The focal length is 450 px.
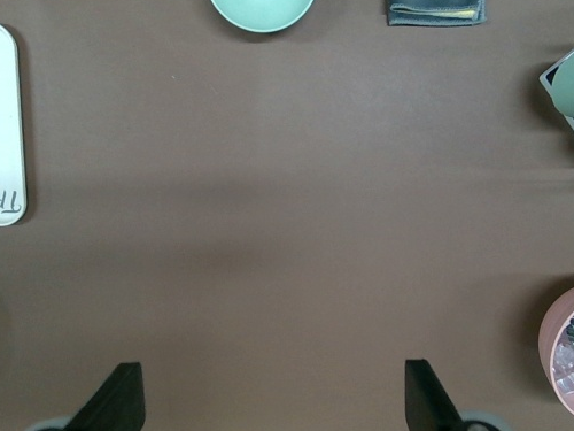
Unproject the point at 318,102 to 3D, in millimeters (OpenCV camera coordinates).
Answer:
(42, -148, 580)

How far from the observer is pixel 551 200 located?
23.31 inches

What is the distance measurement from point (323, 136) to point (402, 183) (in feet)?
0.41

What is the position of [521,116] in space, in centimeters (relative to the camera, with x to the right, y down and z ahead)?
(31.2, -13.1, 57.3)

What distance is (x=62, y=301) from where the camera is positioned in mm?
645

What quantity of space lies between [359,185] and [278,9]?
0.814 ft

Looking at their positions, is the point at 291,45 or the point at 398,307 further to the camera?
the point at 398,307

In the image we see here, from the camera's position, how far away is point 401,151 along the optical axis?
58.8 cm

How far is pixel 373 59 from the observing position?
0.57 metres

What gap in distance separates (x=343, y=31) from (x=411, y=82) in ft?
0.36

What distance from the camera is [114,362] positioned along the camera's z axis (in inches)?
26.00

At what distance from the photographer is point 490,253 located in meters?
0.61

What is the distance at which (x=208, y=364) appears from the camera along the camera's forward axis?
657 mm

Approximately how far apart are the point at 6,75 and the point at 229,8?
0.31 metres

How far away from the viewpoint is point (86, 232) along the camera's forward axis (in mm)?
625

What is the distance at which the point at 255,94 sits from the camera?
1.907ft

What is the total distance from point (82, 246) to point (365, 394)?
18.09 inches

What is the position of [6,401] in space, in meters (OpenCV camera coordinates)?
(-0.416, 0.276, 0.678)

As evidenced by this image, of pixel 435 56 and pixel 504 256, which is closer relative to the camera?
pixel 435 56

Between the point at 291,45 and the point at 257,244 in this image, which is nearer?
the point at 291,45

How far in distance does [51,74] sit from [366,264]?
49.2cm
